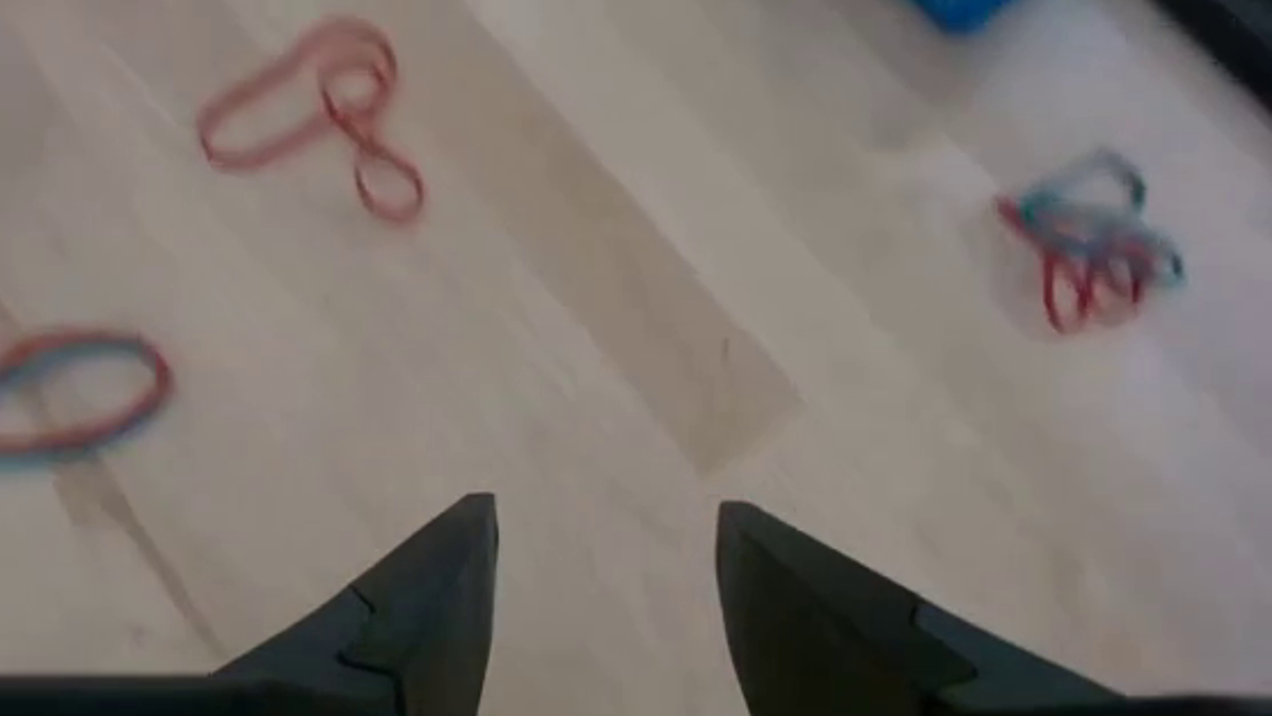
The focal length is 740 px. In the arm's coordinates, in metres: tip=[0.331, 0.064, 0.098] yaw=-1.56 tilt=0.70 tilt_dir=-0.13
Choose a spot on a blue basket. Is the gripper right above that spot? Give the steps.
Blue basket: pixel (964, 14)
Where the gripper would land: (533, 586)
Offset right in the image ≈ 0.180 m
Offset up in the image ≈ 0.237 m
Image right, in the arm's axes = (cos(yaw), sin(yaw)) = (cos(-1.56), sin(-1.56)) = (0.011, -1.000)
Image up, in the arm's axes = (-sin(yaw), cos(yaw)) = (1.000, 0.011)
Move = offset right · image right + offset up · image up = 0.180 · (0.011, -1.000) + 0.237 · (1.000, 0.011) = (0.239, -0.177) m
Target = tip + move = (0.331, 0.064) + (0.239, -0.177) = (0.570, -0.113) m
Length of the move = √(0.239² + (-0.177)²) = 0.297 m
Lined up (within 0.02 m)? 0.297 ≥ 0.02, so no
